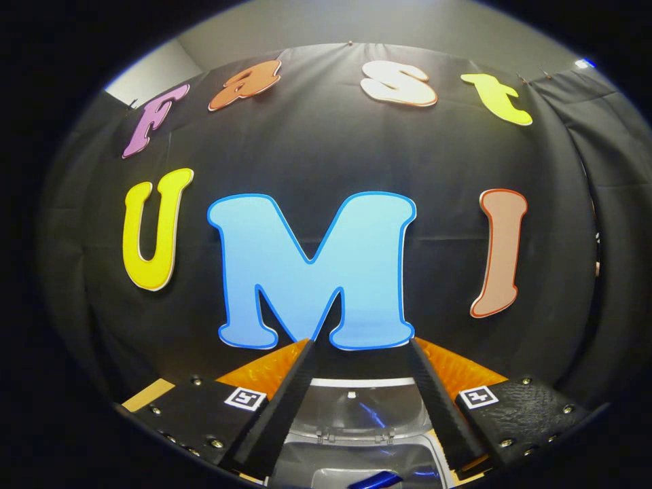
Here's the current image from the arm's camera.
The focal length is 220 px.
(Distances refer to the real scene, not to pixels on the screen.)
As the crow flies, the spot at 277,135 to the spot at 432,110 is 12.8 inches.
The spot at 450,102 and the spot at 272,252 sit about 20.9 inches from each other.
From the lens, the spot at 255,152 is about 14.1 inches away.
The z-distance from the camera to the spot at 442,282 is 12.1 inches.
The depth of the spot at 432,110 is 13.3 inches.
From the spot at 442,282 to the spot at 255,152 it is 16.5 inches.
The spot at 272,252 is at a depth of 12.9 inches.
